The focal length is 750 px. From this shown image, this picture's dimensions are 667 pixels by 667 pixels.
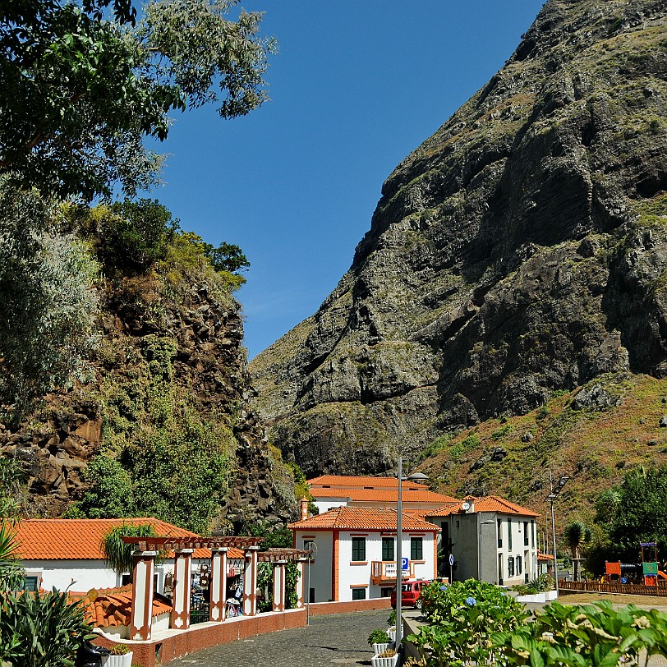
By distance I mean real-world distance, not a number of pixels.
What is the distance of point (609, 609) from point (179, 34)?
46.1 feet

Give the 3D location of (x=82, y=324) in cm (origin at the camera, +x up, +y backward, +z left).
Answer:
(28, -2197, 732)

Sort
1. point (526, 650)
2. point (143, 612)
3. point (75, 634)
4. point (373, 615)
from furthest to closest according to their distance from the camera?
point (373, 615) > point (143, 612) > point (75, 634) > point (526, 650)

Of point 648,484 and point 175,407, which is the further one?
point 648,484

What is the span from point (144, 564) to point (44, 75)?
14.4 metres

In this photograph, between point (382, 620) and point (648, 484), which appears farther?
point (648, 484)

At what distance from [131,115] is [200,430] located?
1160 inches

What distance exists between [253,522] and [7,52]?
36.8 m

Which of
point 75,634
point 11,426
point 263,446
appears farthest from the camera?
point 263,446

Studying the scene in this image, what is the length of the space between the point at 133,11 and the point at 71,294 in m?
10.9

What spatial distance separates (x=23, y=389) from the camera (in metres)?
20.4

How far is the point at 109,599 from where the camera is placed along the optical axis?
73.2ft

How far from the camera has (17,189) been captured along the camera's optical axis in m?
17.4

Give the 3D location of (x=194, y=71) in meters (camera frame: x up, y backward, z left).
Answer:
(5.91, -16.95, 3.13)

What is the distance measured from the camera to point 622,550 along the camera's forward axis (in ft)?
168

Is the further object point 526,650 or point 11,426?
point 11,426

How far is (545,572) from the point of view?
64750mm

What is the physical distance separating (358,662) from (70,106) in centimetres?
1781

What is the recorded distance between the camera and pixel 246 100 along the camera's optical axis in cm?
1805

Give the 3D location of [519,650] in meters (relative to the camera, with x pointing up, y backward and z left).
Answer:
(-3.65, -8.65, -2.14)

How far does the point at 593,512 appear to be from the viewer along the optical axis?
72.1 m

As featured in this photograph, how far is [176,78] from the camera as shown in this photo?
16.9 meters

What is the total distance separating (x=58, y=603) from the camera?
15.8 m
